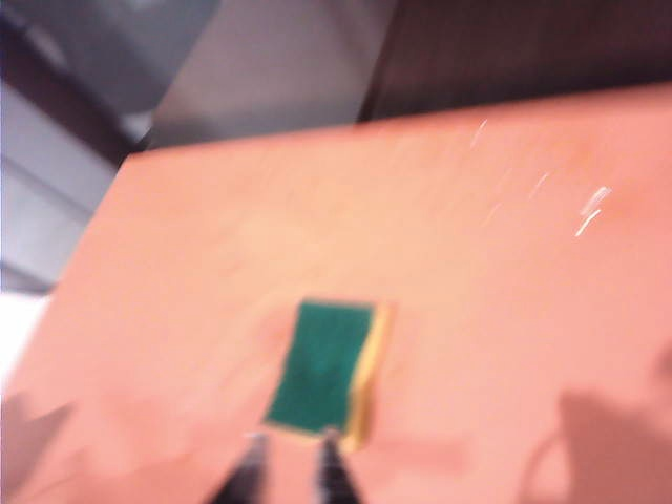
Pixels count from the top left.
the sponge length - 9.7 cm
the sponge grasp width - 6.8 cm
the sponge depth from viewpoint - 34.0 cm
